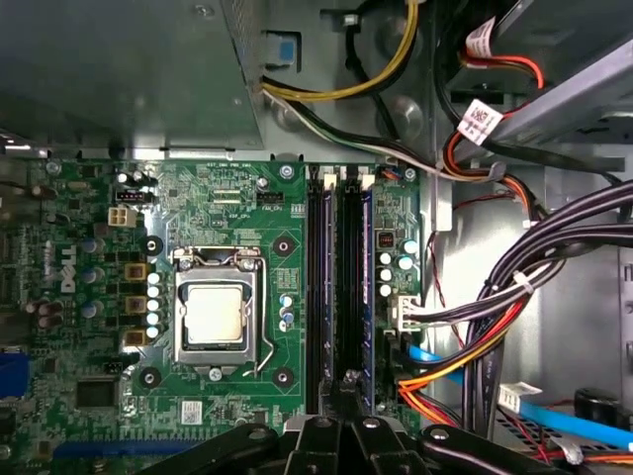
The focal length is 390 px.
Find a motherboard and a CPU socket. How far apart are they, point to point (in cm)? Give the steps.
Motherboard: at (185, 297), depth ≈ 21.9 cm
CPU socket: at (216, 302), depth ≈ 21.9 cm
Gap in the image plane ≈ 1.8 cm
Depth gap = 21.9 - 21.9 = 0.0 cm
Distance = sqrt(gap in the image plane^2 + depth gap^2) = sqrt(1.8^2 + 0.0^2) = 1.8 cm
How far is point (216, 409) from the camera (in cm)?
22.2
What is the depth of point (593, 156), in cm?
19.5
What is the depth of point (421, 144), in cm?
24.4
